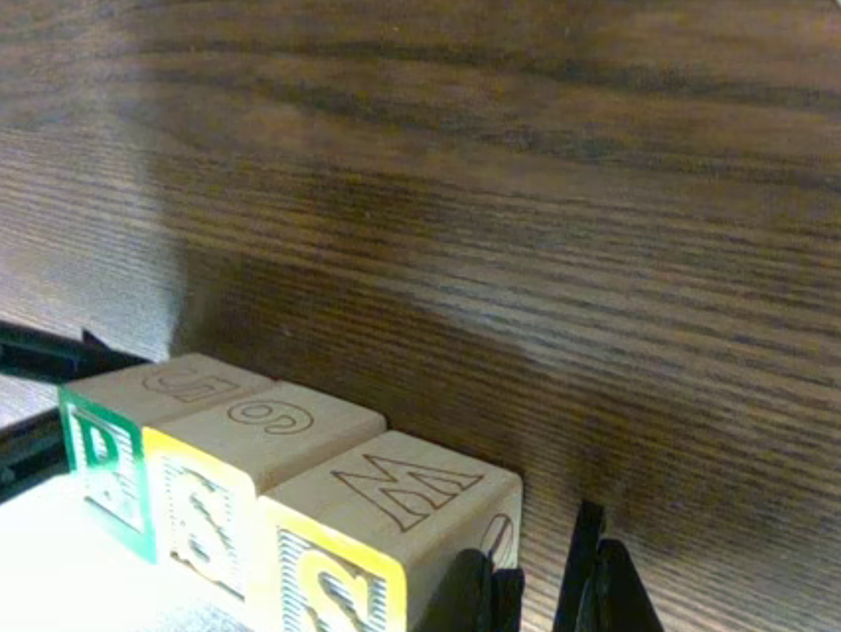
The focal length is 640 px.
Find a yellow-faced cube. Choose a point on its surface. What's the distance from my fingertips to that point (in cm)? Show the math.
Where the fingertips would meet: at (496, 585), depth ≈ 9.5 cm
Yellow-faced cube: at (370, 520), depth ≈ 9.3 cm
Ahead = object depth - fingertip depth = 9.3 - 9.5 = -0.2 cm
Right of the fingertips ≈ -1.8 cm
Down from the fingertips ≈ -1.0 cm
Straight-line distance = √(ahead² + right² + down²) = √((-0.2)² + (-1.8)² + (-1.0)²) = 2.1 cm
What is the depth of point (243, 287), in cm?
13.7
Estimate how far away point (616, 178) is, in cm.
8.9
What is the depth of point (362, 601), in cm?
9.1
